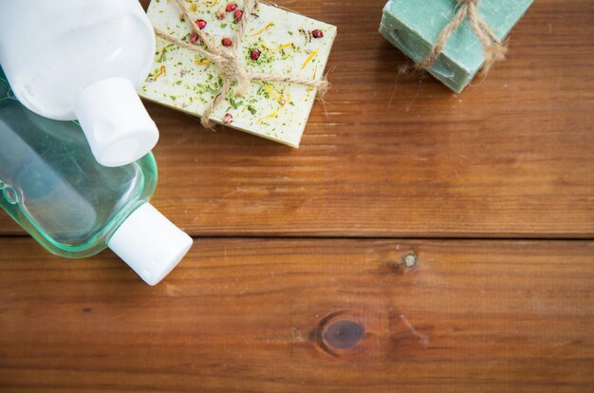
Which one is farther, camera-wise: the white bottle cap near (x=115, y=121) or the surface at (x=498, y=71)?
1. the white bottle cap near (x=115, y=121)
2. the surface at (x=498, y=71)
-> 2. the surface at (x=498, y=71)
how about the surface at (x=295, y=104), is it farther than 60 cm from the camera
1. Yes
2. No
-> 2. No
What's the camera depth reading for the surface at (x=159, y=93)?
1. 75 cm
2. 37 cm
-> 2. 37 cm
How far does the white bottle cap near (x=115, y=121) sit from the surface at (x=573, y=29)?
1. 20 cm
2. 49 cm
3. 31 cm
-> 1. 20 cm
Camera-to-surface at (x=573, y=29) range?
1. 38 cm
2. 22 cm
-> 1. 38 cm
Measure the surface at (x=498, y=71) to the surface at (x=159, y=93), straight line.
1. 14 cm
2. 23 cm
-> 1. 14 cm
